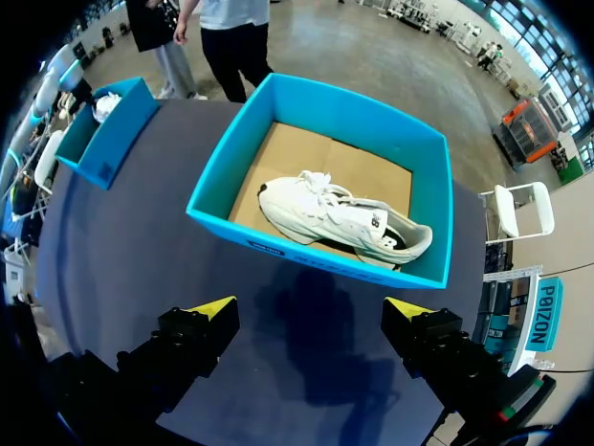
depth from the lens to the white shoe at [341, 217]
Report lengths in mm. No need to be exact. About 284 millimetres
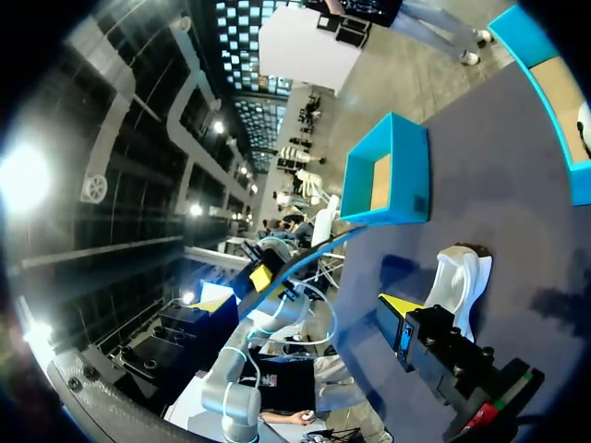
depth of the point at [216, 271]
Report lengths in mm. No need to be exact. About 6469 millimetres
